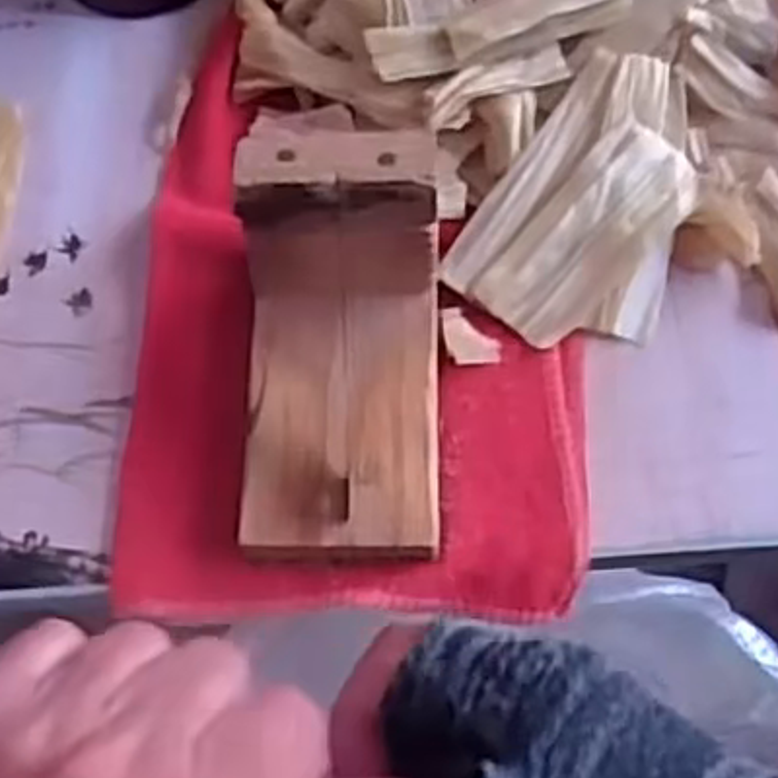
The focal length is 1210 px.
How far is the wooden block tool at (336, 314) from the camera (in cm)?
36.3
